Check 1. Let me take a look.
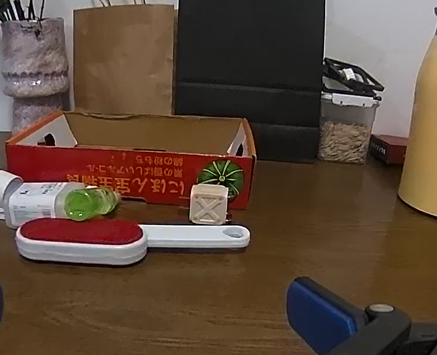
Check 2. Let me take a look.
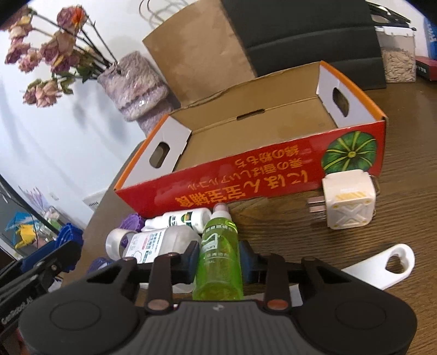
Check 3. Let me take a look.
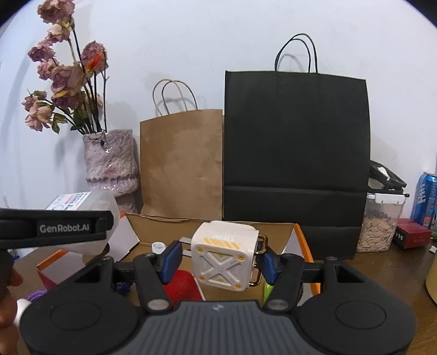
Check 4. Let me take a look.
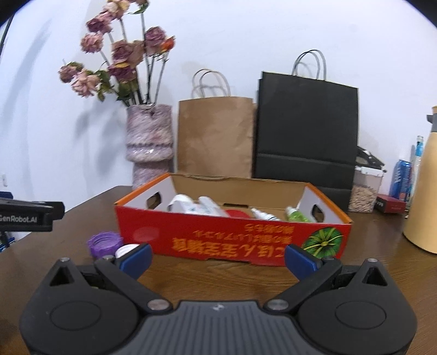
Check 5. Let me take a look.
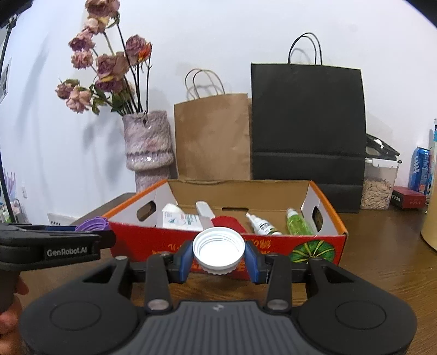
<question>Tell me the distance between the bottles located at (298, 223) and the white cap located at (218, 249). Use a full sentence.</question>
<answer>The estimated distance from the white cap located at (218, 249) to the bottles located at (298, 223) is 221 millimetres.</answer>
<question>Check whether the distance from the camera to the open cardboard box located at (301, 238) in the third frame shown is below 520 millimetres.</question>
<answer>Yep</answer>
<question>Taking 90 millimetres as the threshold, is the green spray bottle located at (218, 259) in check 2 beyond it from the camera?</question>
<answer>Yep</answer>
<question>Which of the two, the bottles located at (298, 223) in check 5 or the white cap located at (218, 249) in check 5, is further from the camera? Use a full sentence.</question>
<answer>Of the bottles located at (298, 223) in check 5 and the white cap located at (218, 249) in check 5, the one farther from the camera is the bottles.</answer>
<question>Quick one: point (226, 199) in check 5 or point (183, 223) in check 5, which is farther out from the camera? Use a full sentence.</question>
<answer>Of point (183, 223) in check 5 and point (226, 199) in check 5, the camera is farther from point (226, 199) in check 5.</answer>
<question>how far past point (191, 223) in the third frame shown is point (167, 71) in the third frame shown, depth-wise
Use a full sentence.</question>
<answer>How much farther point (167, 71) in the third frame shown is than point (191, 223) in the third frame shown from the camera: 56 millimetres.</answer>
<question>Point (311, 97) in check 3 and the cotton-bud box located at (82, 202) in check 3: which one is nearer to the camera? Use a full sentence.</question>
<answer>Between point (311, 97) in check 3 and the cotton-bud box located at (82, 202) in check 3, the lens is nearest to the cotton-bud box located at (82, 202) in check 3.</answer>
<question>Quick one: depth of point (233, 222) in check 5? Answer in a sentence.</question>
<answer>The distance between the camera and point (233, 222) in check 5 comes out to 334 millimetres.</answer>
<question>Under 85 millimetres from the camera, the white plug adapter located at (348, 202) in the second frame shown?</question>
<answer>Nope</answer>
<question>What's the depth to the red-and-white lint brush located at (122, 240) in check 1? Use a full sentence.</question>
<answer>The distance between the camera and the red-and-white lint brush located at (122, 240) in check 1 comes out to 409 millimetres.</answer>
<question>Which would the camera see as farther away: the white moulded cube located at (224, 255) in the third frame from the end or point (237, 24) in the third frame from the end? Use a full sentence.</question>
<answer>Comparing how far the white moulded cube located at (224, 255) in the third frame from the end and point (237, 24) in the third frame from the end are from the camera, the farther is point (237, 24) in the third frame from the end.</answer>
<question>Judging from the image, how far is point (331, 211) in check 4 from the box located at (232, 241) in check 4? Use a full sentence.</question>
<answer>The vector from point (331, 211) in check 4 to the box located at (232, 241) in check 4 has a length of 176 millimetres.</answer>
